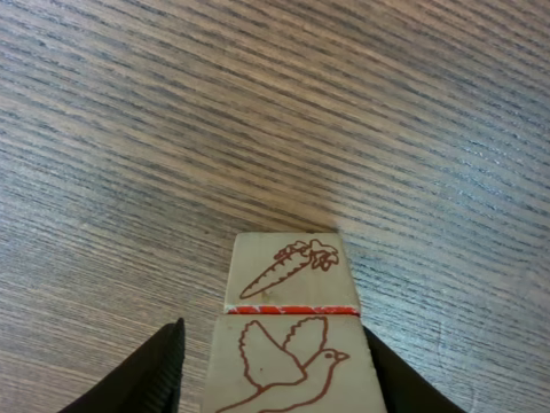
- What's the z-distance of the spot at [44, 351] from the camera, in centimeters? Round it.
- 13 cm
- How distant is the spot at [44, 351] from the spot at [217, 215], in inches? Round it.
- 3 in
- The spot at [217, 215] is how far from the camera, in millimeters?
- 103 mm
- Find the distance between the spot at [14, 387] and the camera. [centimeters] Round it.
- 14 cm
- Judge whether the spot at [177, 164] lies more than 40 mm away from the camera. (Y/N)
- Y
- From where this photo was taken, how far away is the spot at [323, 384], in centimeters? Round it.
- 6 cm
